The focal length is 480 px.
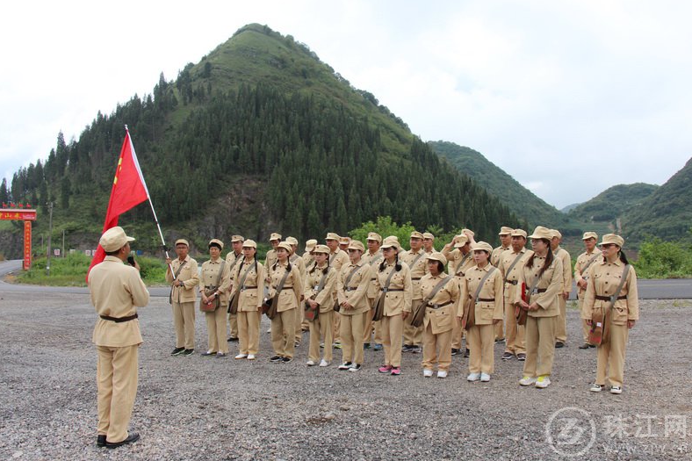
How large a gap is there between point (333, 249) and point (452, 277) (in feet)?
12.6

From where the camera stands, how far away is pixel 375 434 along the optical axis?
16.9 feet

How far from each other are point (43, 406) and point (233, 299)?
3.72m

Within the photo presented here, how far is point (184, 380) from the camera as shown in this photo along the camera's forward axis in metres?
7.46

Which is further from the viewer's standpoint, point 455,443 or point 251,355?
point 251,355

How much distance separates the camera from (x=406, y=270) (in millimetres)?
8284

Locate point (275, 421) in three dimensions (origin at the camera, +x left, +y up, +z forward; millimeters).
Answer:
(813, -2202, 5534)

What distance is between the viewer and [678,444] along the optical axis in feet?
15.8

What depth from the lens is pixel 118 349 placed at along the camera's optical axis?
16.4 feet

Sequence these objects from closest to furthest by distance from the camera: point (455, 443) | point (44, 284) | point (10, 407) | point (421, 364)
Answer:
point (455, 443) → point (10, 407) → point (421, 364) → point (44, 284)

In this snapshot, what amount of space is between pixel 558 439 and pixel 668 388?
9.85 feet

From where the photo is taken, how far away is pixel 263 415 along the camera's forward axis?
5.76 metres

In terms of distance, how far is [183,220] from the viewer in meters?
77.0

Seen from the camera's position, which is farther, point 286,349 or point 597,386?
point 286,349

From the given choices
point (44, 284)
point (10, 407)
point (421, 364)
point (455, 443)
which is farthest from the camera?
point (44, 284)

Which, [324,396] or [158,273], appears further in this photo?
[158,273]

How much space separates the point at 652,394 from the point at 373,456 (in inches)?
171

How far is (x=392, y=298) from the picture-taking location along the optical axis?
26.8ft

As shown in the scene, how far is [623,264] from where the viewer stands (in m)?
7.01

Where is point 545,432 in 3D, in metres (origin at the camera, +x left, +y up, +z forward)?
(-2.15, -2.17, 5.17)

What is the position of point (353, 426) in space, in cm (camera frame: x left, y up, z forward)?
(-8, -219, 537)

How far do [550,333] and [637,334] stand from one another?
5.41 m

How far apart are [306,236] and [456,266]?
6853 cm
